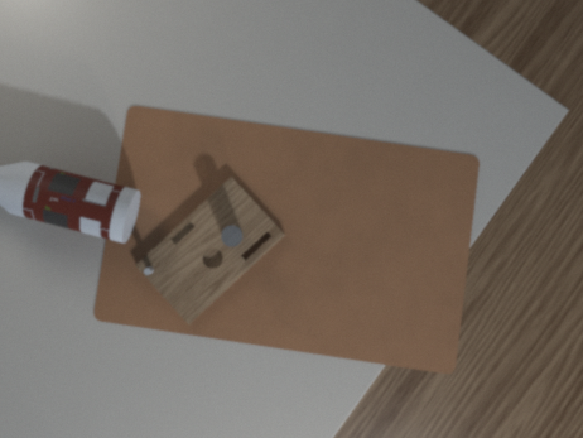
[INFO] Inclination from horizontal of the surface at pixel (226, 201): 0 degrees
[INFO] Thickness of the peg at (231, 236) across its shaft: 1 inch
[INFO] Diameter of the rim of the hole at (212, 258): 1 inch
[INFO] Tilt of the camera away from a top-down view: 3 degrees
